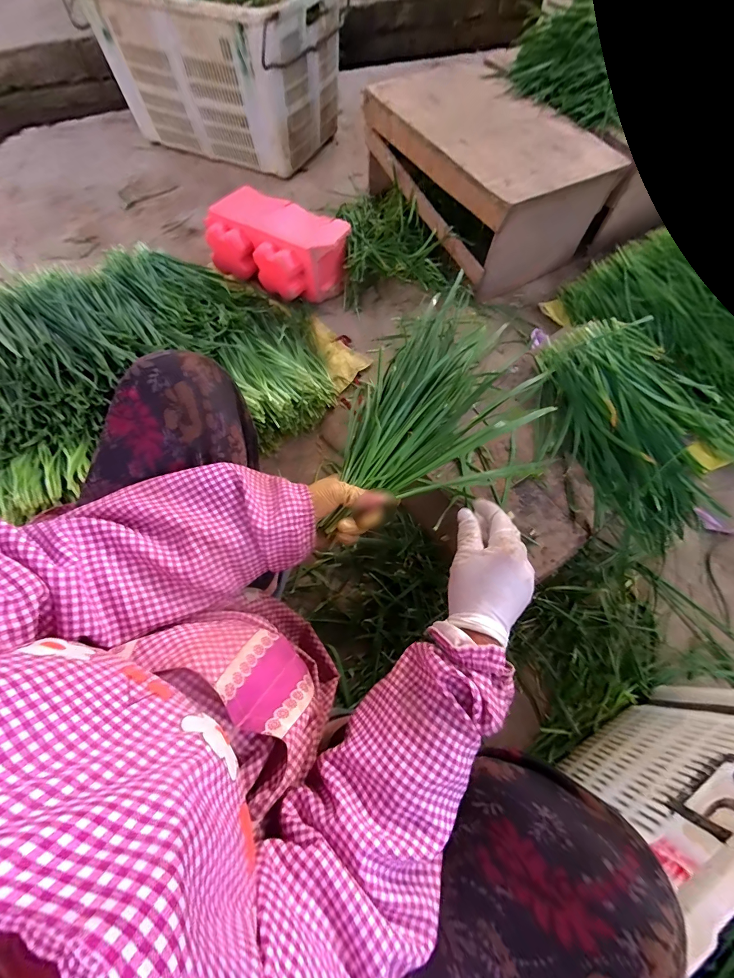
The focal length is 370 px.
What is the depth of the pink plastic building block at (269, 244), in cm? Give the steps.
Edges: (204, 221), (343, 270)
Actual span ≈ 39.3 cm
Span in the image = √((343 − 204)² + (270 − 221)²) = 147 px
Depth = focal length × actual span ÷ span in the image = 370 × 39.3 ÷ 147 = 98.9 cm
